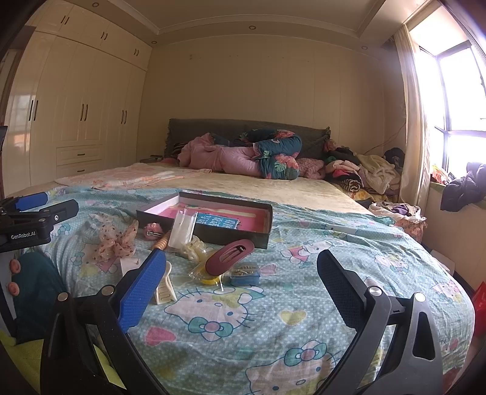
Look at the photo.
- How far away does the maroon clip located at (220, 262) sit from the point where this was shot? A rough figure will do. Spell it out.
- twenty-six centimetres
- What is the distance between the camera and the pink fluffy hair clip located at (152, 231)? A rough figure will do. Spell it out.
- thirty-three centimetres
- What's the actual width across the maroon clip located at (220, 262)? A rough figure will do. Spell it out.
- three centimetres
